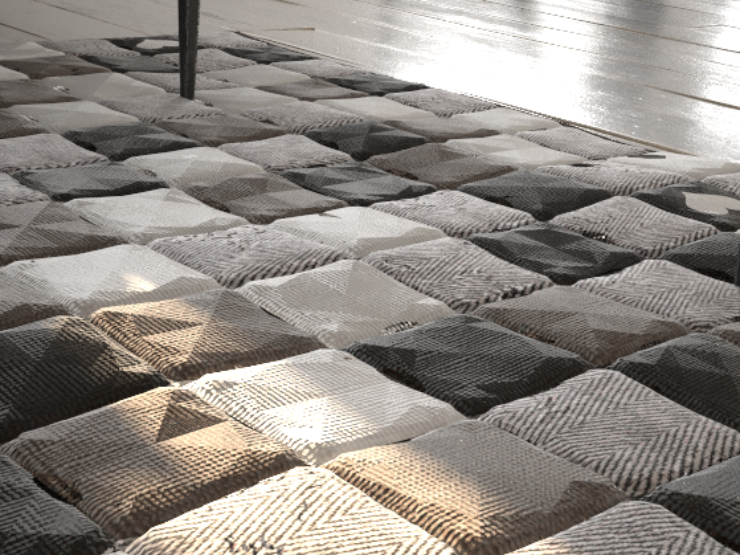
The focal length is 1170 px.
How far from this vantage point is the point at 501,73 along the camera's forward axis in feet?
5.40

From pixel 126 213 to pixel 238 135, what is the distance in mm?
272

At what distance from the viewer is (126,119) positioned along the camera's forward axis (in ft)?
3.80

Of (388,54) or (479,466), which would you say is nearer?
(479,466)

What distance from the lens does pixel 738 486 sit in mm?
534

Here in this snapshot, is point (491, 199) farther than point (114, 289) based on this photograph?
Yes

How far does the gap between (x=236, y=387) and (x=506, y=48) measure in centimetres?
140

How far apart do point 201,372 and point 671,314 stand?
0.31 metres

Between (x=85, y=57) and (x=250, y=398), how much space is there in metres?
0.95

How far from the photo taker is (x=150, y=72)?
1410mm

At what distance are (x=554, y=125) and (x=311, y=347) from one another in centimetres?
67

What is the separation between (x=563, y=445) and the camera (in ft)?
1.85

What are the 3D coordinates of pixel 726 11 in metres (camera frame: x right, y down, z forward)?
(0.83, -0.62, 2.68)

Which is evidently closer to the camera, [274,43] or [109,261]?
[109,261]

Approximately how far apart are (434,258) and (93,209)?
0.26 meters

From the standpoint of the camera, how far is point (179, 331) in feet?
2.16

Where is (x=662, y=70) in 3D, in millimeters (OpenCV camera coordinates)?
(453, -320, 1792)

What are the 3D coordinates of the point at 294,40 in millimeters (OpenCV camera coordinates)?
(-114, -361, 1786)

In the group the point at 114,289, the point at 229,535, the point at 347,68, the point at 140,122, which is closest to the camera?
the point at 229,535

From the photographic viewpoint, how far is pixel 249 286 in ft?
2.42

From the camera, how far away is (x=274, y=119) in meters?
1.19

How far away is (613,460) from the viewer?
0.55 metres

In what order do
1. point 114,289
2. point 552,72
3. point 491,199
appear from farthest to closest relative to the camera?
point 552,72, point 491,199, point 114,289
